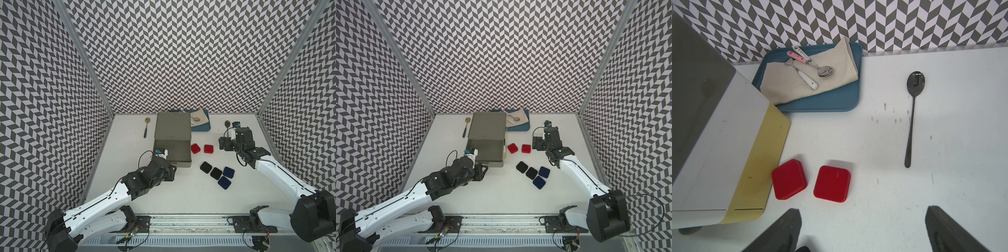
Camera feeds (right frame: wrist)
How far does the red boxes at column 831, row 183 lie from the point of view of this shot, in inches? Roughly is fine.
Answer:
~10 in
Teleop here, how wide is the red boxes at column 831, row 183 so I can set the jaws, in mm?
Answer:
~63 mm
